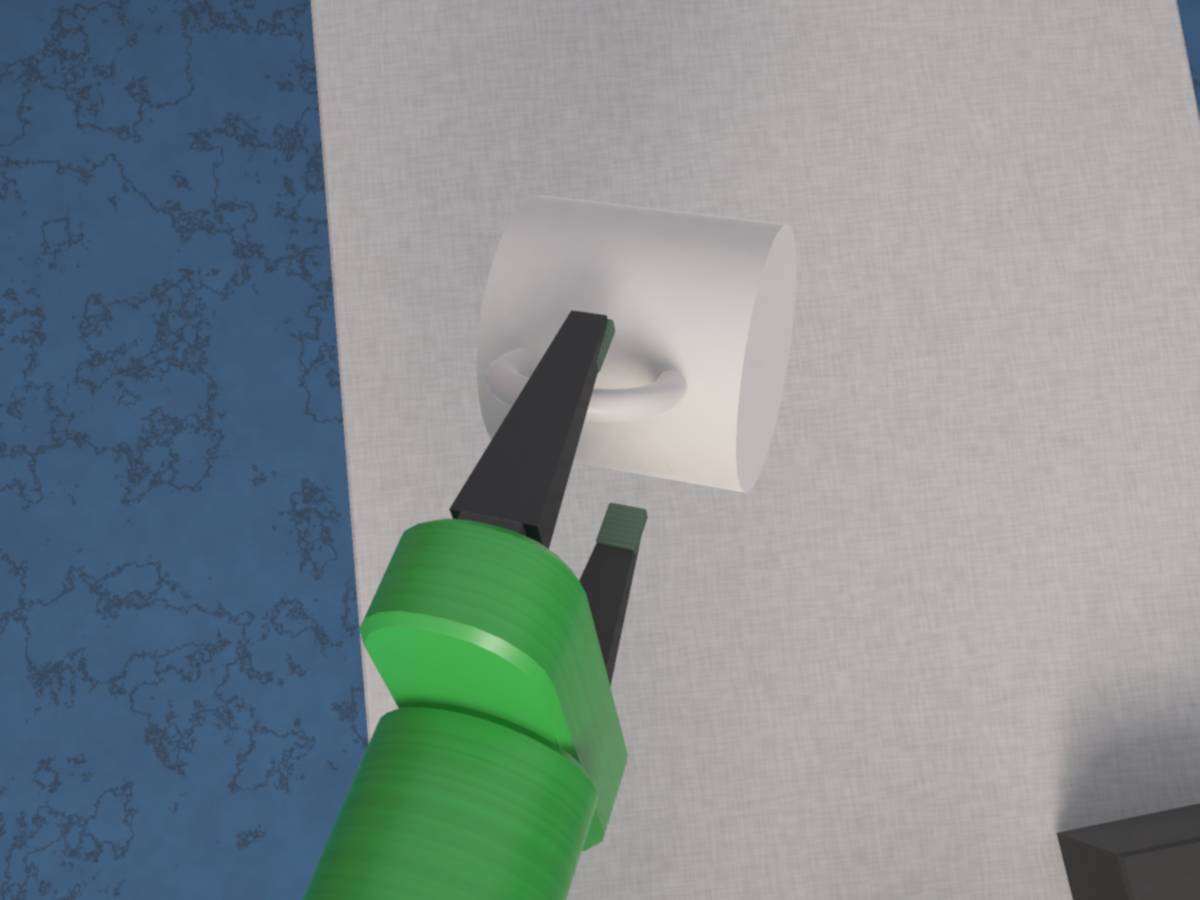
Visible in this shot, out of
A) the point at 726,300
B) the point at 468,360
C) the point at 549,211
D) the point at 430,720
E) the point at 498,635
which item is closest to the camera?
the point at 498,635

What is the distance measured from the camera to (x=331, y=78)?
813 millimetres

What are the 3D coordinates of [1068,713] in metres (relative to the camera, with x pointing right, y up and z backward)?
(0.265, -0.149, -0.753)

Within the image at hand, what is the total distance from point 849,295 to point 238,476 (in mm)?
964

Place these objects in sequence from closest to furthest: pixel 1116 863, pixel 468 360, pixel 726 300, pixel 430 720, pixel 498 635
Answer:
pixel 498 635 < pixel 430 720 < pixel 726 300 < pixel 1116 863 < pixel 468 360

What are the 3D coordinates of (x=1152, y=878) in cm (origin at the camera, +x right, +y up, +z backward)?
(27.0, -21.0, -65.1)

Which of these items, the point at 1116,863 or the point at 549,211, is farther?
the point at 1116,863

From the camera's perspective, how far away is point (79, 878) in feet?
4.863

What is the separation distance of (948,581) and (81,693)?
3.641 ft

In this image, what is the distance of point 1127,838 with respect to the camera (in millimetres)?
686

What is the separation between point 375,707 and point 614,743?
15.12 inches

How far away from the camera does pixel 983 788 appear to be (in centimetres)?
74.6

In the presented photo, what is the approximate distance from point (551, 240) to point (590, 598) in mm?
120

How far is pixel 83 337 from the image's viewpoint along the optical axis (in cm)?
158.4

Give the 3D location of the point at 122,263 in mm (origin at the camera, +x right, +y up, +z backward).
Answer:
(-575, 224, -1600)

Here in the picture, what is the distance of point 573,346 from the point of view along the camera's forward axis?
14.89 inches

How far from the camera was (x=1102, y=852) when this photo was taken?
674 millimetres

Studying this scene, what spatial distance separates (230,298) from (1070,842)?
1.185 metres

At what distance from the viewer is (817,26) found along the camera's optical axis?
821mm

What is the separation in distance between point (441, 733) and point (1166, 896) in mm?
468

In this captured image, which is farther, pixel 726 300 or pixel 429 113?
pixel 429 113

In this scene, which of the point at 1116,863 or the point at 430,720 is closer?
the point at 430,720

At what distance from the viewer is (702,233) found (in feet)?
1.378
